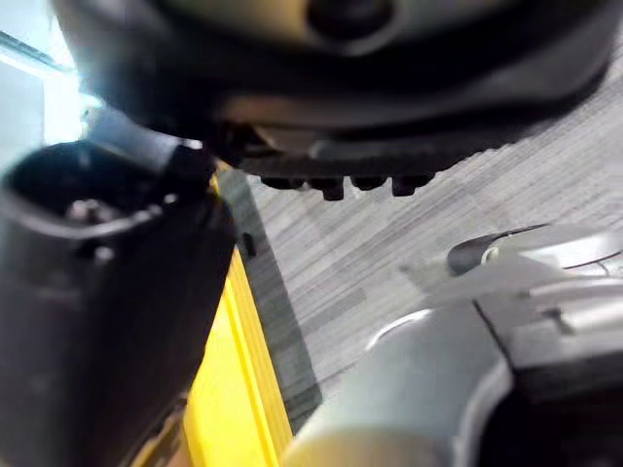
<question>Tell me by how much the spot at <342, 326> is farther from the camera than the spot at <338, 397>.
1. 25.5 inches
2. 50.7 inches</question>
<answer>1.</answer>
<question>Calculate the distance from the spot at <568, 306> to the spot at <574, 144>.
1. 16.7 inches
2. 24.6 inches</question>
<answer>2.</answer>
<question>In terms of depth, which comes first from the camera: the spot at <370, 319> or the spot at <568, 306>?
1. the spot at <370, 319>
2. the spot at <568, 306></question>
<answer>2.</answer>
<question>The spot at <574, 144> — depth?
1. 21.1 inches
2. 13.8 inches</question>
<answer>1.</answer>
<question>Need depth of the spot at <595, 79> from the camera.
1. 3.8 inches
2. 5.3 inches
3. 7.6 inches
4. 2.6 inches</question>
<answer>4.</answer>
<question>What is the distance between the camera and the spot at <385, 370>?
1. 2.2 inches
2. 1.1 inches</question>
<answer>1.</answer>
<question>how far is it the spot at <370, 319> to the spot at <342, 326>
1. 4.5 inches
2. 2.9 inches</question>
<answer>2.</answer>
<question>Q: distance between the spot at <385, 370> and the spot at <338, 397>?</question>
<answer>0.4 inches</answer>
